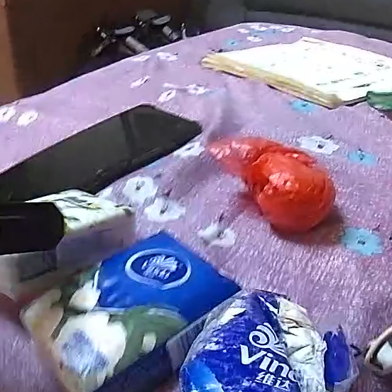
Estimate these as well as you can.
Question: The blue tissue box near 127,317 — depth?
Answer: 148 millimetres

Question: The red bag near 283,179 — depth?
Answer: 206 millimetres

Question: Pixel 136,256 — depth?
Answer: 175 millimetres

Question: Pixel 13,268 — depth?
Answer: 163 millimetres

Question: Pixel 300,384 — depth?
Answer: 117 millimetres

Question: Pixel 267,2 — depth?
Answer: 1482 millimetres

